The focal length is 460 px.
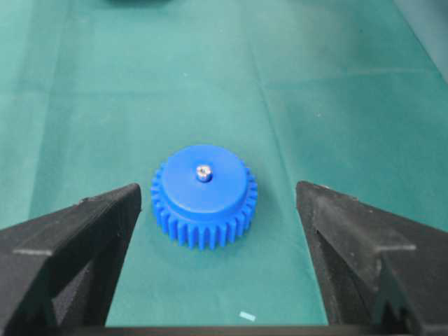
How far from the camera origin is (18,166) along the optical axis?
1.396 feet

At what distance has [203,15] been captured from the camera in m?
0.585

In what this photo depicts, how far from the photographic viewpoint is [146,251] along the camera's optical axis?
15.03 inches

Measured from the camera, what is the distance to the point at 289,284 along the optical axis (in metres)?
0.367

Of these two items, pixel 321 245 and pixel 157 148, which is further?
pixel 157 148

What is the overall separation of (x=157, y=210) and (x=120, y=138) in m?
0.108

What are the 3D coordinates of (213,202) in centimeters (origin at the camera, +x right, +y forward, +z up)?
(-0.6, 36.6, -2.3)

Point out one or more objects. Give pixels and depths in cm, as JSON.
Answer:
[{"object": "hub", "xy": [204, 171], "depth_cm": 37.8}]

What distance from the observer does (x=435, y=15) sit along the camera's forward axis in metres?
0.580

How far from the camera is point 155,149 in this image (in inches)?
17.50

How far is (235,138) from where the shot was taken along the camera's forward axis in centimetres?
45.6

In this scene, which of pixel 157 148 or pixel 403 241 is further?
pixel 157 148

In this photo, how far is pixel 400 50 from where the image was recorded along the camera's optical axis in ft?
1.822

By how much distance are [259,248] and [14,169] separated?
238 mm

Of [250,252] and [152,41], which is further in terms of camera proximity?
[152,41]

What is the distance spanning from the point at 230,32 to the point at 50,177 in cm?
28.5

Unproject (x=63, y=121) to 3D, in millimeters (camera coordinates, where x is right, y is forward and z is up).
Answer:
(-159, 462, 53)

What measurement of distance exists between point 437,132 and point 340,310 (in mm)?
404
